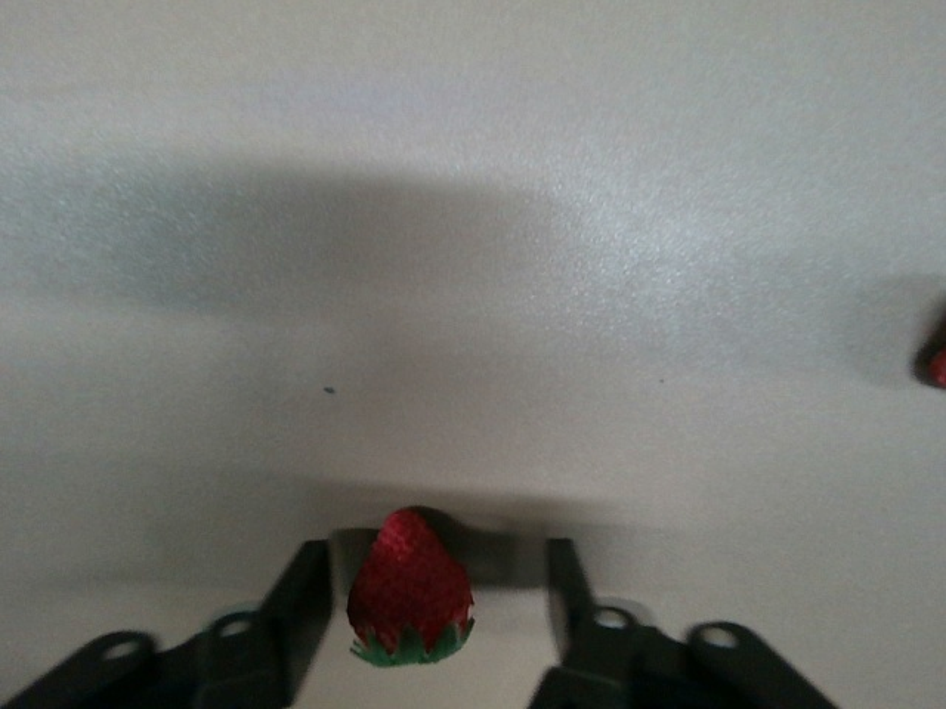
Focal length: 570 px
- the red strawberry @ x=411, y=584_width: 3cm
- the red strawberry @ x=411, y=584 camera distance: 14cm
